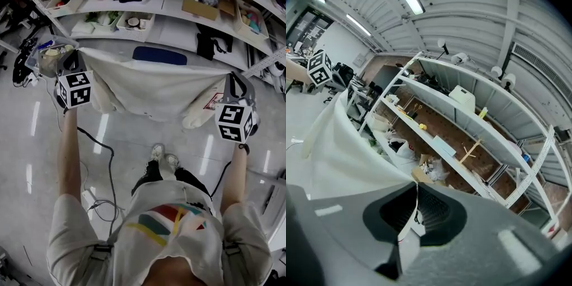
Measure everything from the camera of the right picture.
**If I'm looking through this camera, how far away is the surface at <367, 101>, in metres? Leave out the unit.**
1.490

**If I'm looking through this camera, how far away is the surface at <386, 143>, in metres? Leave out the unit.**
0.976

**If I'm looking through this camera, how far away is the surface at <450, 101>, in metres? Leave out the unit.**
0.744

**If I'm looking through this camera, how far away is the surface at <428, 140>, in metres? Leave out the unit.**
0.768

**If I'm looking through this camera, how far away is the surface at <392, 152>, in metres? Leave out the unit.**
0.921

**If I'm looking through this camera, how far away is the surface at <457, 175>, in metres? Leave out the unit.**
1.277

